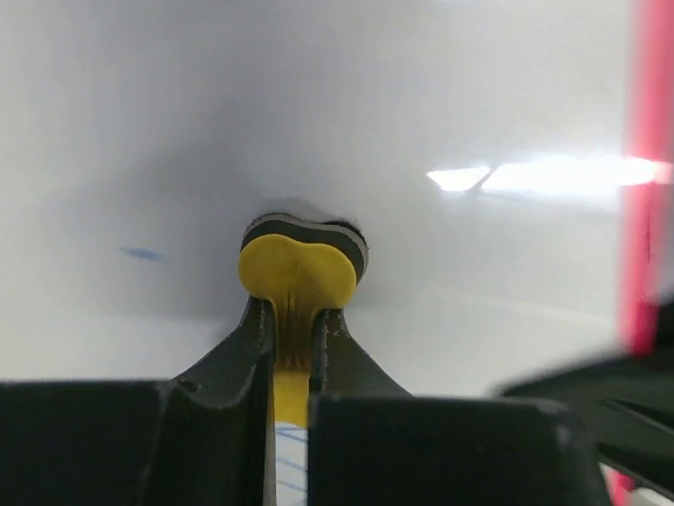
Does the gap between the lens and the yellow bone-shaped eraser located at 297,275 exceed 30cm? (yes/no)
No.
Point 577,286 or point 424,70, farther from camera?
Point 577,286.
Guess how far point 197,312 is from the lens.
16.5cm.
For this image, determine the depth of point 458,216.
14.3cm.
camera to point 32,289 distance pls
16.4cm.
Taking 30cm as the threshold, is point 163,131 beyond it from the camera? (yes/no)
No.
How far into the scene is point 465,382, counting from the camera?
17.4cm.
